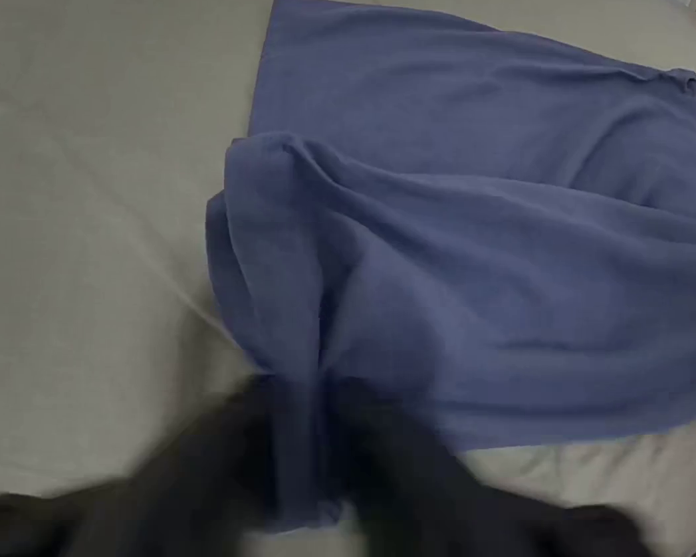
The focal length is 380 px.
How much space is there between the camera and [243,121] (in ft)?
0.65

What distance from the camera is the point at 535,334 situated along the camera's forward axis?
0.17m

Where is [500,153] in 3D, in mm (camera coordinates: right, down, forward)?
(92, -71, 204)

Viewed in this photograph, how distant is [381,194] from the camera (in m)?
0.17

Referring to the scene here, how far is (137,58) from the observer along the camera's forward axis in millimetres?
211

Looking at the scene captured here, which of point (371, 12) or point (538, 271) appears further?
point (371, 12)

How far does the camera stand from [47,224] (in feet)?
0.53

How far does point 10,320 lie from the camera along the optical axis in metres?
0.14

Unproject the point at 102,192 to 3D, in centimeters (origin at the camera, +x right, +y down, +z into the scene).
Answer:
(-13.3, -4.4, 17.1)

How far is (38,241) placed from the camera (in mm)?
157

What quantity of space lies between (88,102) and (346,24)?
0.20 metres

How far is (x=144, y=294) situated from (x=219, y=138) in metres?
0.10

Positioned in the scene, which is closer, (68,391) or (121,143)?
(68,391)

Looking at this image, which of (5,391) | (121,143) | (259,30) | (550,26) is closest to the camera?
(5,391)

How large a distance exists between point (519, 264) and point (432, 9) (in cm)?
25.2

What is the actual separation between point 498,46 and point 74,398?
1.185 feet

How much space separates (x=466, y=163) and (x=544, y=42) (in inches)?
7.27

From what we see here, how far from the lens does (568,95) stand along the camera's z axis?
9.23 inches

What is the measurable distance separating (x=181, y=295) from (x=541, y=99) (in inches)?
10.35

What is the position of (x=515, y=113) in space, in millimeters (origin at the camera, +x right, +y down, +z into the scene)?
(113, -104, 218)

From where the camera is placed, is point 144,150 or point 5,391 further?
point 144,150

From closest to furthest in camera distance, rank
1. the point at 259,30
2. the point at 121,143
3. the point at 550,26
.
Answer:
the point at 121,143 → the point at 259,30 → the point at 550,26

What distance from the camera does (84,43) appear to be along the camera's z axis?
0.22 m
